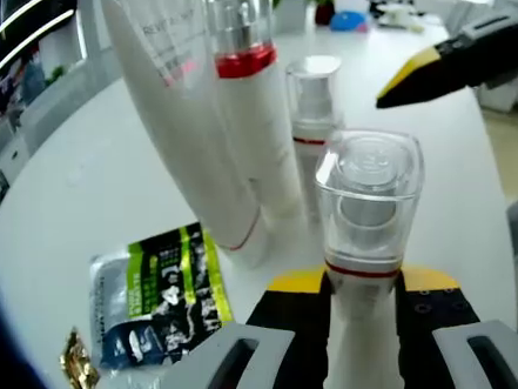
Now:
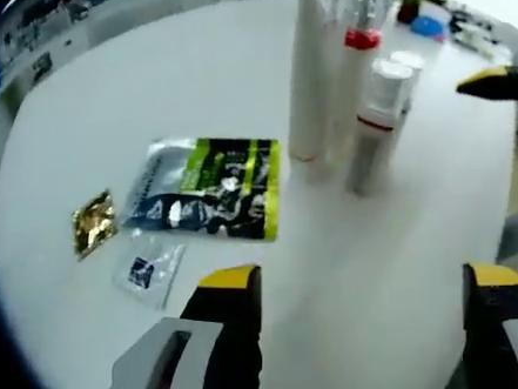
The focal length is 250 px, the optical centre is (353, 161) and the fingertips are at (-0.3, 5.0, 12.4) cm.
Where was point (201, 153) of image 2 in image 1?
[136, 263]
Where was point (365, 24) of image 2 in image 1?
[246, 38]
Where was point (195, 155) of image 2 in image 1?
[131, 267]
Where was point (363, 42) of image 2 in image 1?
[250, 65]
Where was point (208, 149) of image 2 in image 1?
[141, 256]
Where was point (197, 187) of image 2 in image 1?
[143, 309]
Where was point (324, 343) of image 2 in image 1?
out of view
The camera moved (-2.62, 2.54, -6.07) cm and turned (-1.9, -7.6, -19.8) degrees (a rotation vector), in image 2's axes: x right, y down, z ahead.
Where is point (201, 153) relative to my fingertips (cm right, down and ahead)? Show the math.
Same point in image 1: (136, 263)
Lens distortion: too large to triangulate
Depth by eye ≈ 22.4 cm
Right of the camera ≈ -15.8 cm
Down from the camera ≈ -0.8 cm
From the fingertips = (right, down, depth) - fingertips = (-15.8, -0.8, 22.4) - (-0.3, 5.0, 12.4) = (-15.5, -5.8, 10.0) cm
Between the fingers? no
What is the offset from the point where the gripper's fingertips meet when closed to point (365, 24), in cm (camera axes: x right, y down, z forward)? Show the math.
Same point in image 1: (246, 38)
Lens distortion: too large to triangulate
Depth by eye ≈ 17.7 cm
Right of the camera ≈ 1.0 cm
Down from the camera ≈ -10.9 cm
From the fingertips = (right, down, depth) - fingertips = (1.0, -10.9, 17.7) - (-0.3, 5.0, 12.4) = (1.3, -15.9, 5.3) cm
Between the fingers? no
